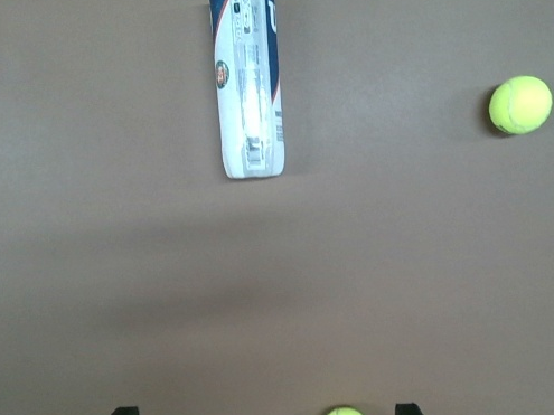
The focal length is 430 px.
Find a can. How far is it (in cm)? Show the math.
Location: (243, 10)
Edge pixels: (215, 82), (279, 78)
Size in the image = sqrt((279 - 215)^2 + (82 - 78)^2) = 64 px
Actual size: about 7.1 cm
Depth = focal length * actual size / size in the image = 430 * 7.1 / 64 = 47.7 cm
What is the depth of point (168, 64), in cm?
53.2
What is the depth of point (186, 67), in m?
0.533
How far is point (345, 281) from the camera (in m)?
0.596
